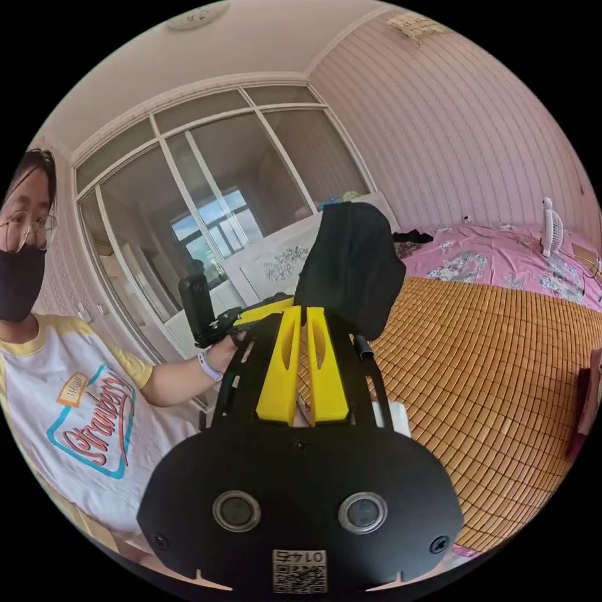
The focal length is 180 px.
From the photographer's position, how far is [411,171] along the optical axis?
1.09 m

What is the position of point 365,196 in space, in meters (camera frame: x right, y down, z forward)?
(0.639, -1.088, 1.466)

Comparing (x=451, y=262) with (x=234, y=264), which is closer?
(x=451, y=262)

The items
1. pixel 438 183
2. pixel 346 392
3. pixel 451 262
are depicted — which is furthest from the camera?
pixel 438 183

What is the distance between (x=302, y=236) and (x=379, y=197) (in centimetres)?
100.0

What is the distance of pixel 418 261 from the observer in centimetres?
87.1

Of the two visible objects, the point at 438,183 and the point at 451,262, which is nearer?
the point at 451,262

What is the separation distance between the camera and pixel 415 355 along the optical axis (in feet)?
1.39

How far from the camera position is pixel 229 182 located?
118.9cm

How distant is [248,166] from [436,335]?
1.73 metres

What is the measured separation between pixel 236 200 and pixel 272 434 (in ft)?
5.28

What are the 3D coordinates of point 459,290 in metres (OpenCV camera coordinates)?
(0.619, -0.069, 0.522)

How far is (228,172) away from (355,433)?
1.73 metres

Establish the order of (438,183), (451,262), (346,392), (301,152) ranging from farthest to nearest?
(301,152) → (438,183) → (451,262) → (346,392)

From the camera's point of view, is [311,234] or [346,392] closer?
[346,392]

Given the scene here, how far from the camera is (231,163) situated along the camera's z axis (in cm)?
113.9

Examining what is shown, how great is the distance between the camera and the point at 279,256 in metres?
1.26

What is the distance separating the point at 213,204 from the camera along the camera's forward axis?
1.17m

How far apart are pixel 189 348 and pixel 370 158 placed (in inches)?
95.31

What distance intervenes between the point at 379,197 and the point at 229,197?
4.689 feet

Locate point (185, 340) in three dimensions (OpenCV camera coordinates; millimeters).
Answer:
(-945, 266, 1253)

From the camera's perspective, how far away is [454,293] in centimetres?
52.1

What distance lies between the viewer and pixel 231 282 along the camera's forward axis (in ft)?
4.02
